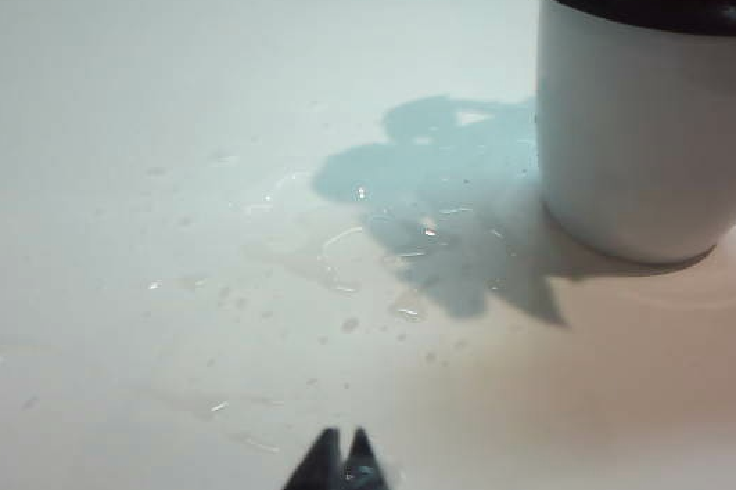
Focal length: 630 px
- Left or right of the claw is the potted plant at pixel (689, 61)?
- Right
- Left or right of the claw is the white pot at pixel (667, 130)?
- Right
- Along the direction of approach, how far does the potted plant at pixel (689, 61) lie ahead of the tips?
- 141 millimeters
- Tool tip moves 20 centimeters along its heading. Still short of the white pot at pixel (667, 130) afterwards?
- No
